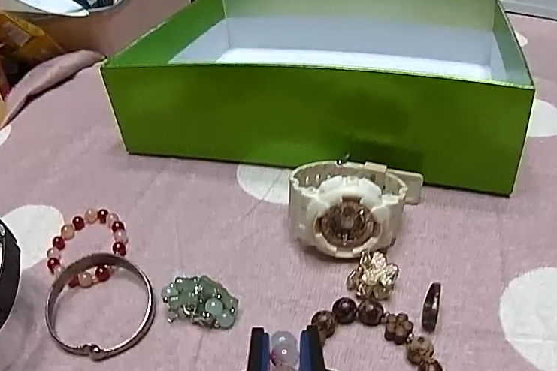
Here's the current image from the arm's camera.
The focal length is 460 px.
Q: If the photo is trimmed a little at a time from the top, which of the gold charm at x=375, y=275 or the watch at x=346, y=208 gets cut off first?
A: The watch
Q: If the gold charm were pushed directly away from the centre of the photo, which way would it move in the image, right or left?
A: Right
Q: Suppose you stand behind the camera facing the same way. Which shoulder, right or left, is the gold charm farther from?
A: Left
